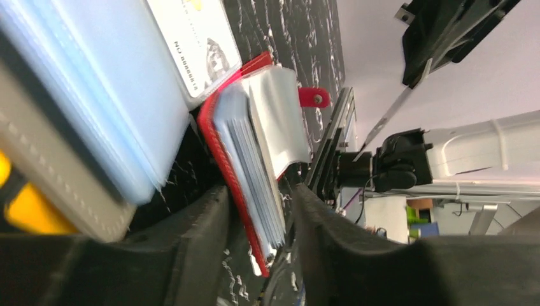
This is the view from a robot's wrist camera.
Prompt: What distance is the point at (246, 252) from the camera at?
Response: 208 mm

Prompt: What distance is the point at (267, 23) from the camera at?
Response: 251 mm

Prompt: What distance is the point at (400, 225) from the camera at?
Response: 2818 mm

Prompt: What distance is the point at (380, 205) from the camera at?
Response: 3026 mm

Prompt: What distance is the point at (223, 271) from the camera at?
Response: 182 mm

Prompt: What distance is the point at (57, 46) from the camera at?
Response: 64 mm

